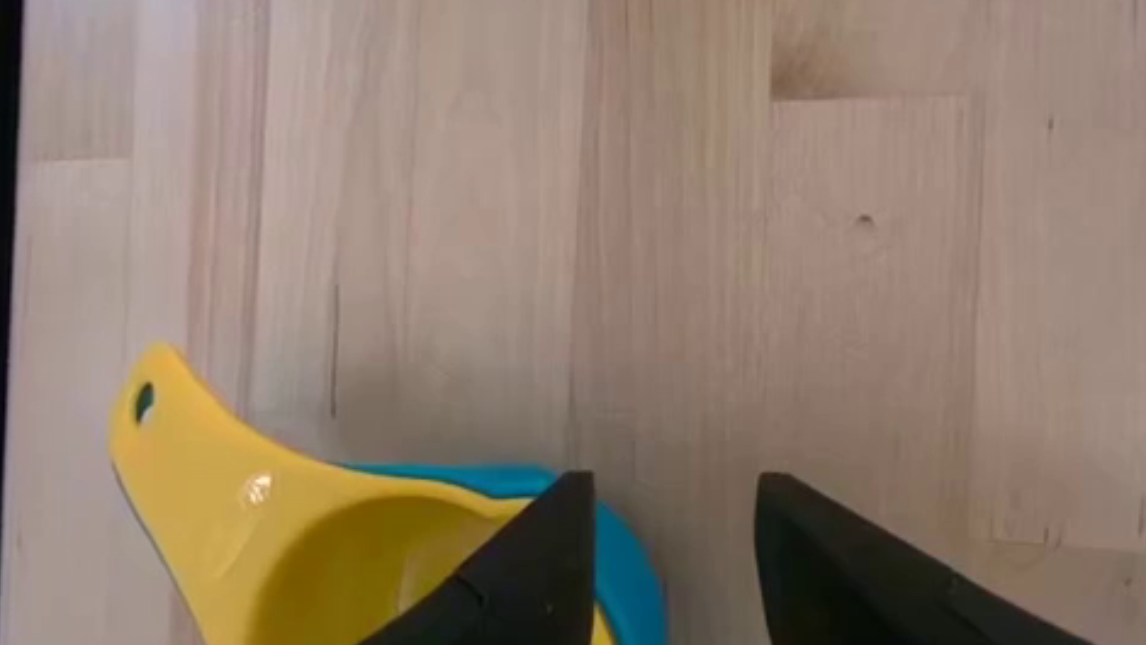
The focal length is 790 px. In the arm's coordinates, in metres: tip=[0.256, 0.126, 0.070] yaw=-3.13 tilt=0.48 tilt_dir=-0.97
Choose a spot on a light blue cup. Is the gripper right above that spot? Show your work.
Light blue cup: pixel (628, 592)
Spot straight below the gripper: (760, 460)
Offset right in the picture ~ -0.025 m
Offset up in the picture ~ -0.027 m
Picture right, in the arm's axes = (cos(yaw), sin(yaw)) = (cos(-3.13), sin(-3.13)) = (-1.000, -0.012)
Picture up, in the arm's axes = (-sin(yaw), cos(yaw)) = (0.012, -1.000)
Move = offset right * picture right + offset up * picture up = -0.025 * (-1.000, -0.012) + (-0.027) * (0.012, -1.000) = (0.025, 0.027) m
Target = tip + move = (0.256, 0.126) + (0.025, 0.027) = (0.281, 0.153) m
Length of the move = sqrt(0.025**2 + 0.027**2) = 0.037 m
Lined up (within 0.02 m)? 0.037 >= 0.02, so no
